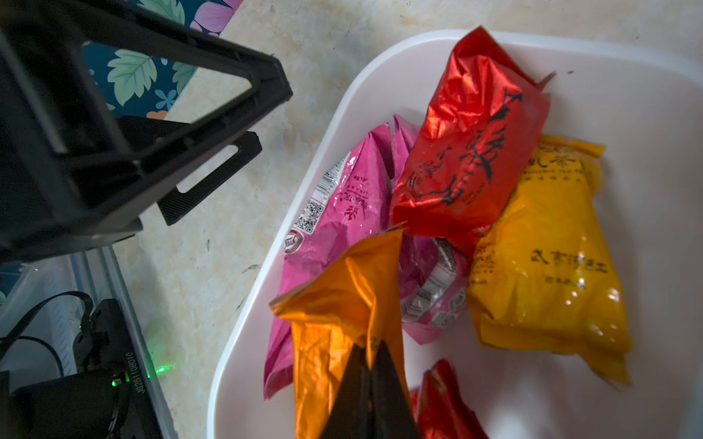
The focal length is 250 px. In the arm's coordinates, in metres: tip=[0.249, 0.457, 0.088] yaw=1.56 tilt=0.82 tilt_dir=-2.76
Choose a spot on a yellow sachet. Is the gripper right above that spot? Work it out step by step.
Yellow sachet: pixel (543, 290)
Where the gripper would land: (398, 331)
Error right in the picture ≈ 0.069 m
Error up in the picture ≈ 0.024 m
Picture right, in the arm's axes = (cos(yaw), sin(yaw)) = (cos(1.56), sin(1.56)) = (0.011, 1.000)
Picture up, in the arm's axes = (-sin(yaw), cos(yaw)) = (-1.000, 0.011)
Move = error right * picture right + error up * picture up = 0.069 * (0.011, 1.000) + 0.024 * (-1.000, 0.011) = (-0.023, 0.069) m
Target = tip + move = (0.249, 0.457) + (-0.023, 0.069) = (0.226, 0.526) m
Distance to move = sqrt((-0.023)^2 + 0.069^2) = 0.073 m
Lined up (within 0.02 m)? 0.073 >= 0.02, so no
